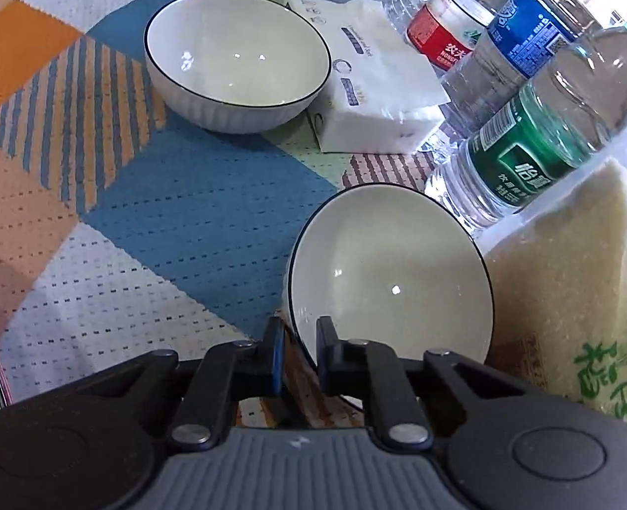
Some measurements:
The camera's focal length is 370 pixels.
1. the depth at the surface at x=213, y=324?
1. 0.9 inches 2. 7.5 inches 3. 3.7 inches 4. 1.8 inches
2
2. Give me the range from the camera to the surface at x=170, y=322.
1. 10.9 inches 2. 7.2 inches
2
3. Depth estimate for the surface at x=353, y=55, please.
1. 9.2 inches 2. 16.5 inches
1
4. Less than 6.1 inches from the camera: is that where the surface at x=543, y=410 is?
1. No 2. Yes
2
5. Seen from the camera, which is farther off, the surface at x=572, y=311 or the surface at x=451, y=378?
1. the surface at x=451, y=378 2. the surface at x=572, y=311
2
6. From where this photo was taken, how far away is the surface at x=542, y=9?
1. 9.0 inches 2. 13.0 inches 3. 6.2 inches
3
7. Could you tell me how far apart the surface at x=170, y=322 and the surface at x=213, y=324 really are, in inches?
0.9 inches
